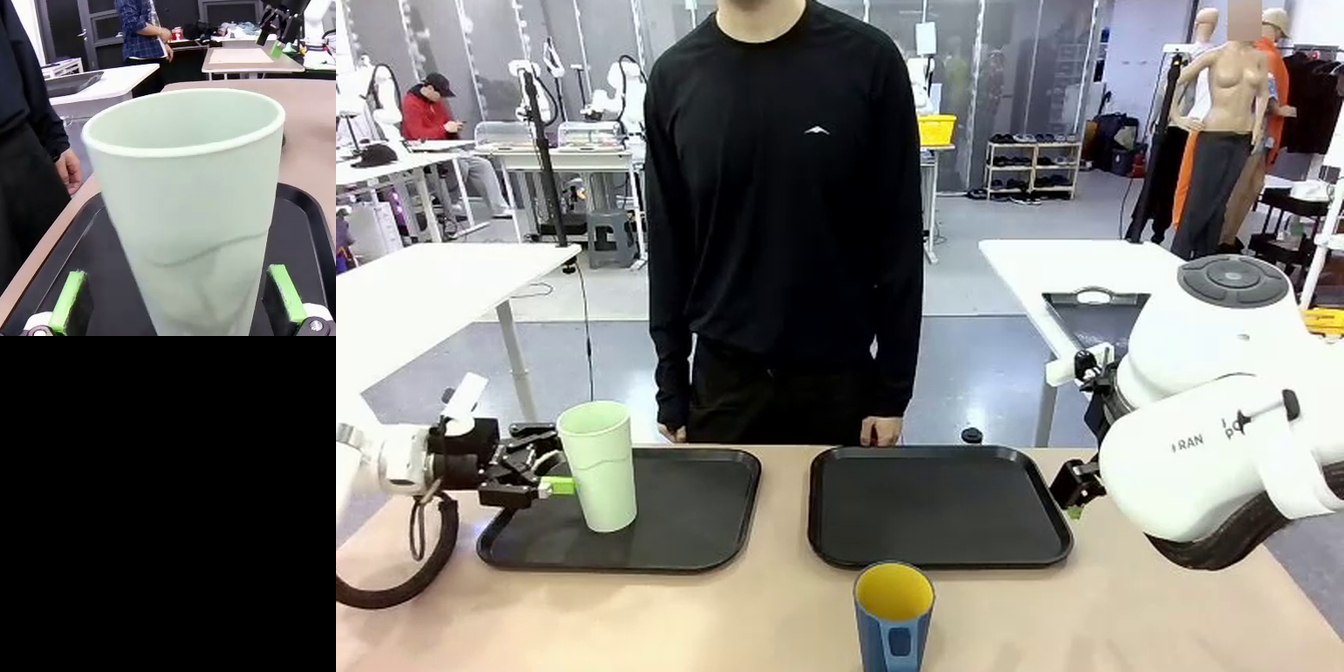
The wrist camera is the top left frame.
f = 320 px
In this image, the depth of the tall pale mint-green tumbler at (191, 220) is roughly 0.11 meters.
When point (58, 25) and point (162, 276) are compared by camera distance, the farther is point (58, 25).
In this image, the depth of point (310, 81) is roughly 0.88 meters.
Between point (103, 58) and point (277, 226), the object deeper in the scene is point (103, 58).
